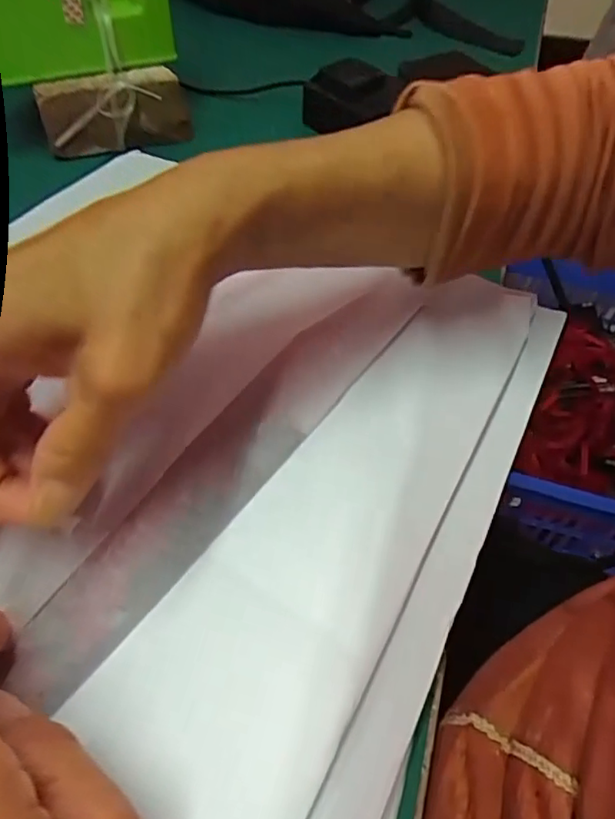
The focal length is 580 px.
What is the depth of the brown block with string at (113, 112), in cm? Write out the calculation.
Endpoints: (41, 124), (188, 102)
Real span ≈ 11.0 cm
Span in the image = √((188 - 41)² + (124 - 102)²) = 149 px
Distance from the camera = focal length · real span / span in the image = 580 · 11.0 / 149 = 42.8 cm
